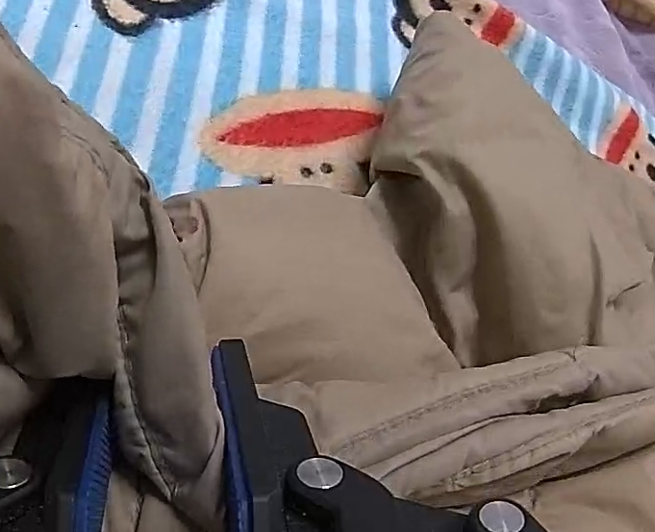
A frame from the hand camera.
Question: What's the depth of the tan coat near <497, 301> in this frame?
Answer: ~0.159 m

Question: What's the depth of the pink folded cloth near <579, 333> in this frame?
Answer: No pink folded cloth in view

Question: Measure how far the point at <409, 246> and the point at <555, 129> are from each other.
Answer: ~0.065 m

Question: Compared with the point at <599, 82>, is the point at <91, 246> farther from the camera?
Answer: No

